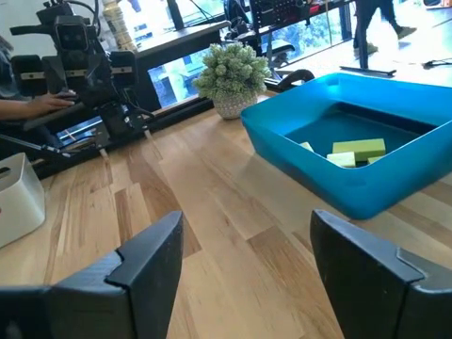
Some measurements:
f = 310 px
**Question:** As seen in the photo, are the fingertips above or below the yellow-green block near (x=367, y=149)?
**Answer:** below

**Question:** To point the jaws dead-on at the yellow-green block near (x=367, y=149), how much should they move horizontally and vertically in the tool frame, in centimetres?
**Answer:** right 16.7 centimetres, down 5.1 centimetres

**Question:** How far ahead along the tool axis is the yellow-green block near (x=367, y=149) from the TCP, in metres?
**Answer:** 0.262 metres

